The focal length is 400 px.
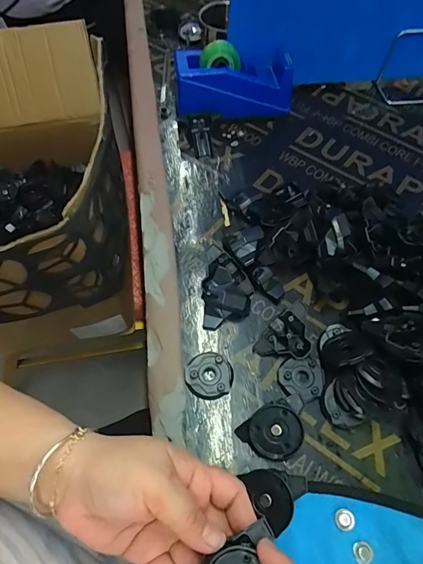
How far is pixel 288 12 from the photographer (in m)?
0.480

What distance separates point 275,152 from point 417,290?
24.4 centimetres

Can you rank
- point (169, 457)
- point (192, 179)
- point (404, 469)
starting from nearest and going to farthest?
1. point (169, 457)
2. point (404, 469)
3. point (192, 179)

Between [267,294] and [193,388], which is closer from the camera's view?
[193,388]

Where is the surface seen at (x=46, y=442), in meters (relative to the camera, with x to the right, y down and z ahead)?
(-0.107, 0.104, 0.258)

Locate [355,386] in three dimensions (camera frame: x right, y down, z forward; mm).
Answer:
(121, 87, 334)

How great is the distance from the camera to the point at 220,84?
18.79 inches

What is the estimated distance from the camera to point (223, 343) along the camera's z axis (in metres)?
0.378

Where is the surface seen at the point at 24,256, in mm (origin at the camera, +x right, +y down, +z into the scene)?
(-196, -26, 418)

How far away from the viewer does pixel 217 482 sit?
0.268m

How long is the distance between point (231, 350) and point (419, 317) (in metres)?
0.168

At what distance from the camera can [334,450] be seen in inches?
13.13

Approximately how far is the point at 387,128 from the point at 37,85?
62.1cm

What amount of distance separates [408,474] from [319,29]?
0.516 metres

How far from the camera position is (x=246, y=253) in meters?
0.395

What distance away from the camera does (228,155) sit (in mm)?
495

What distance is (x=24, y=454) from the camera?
0.831 ft

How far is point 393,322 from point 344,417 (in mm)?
92

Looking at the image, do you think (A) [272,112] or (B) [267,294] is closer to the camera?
(B) [267,294]

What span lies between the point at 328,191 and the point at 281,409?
24.3 cm

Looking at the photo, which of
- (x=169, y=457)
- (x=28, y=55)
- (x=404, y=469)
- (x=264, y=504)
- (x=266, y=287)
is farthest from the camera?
(x=28, y=55)

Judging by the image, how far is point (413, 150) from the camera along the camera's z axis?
50.1 cm

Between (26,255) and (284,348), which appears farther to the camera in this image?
(26,255)
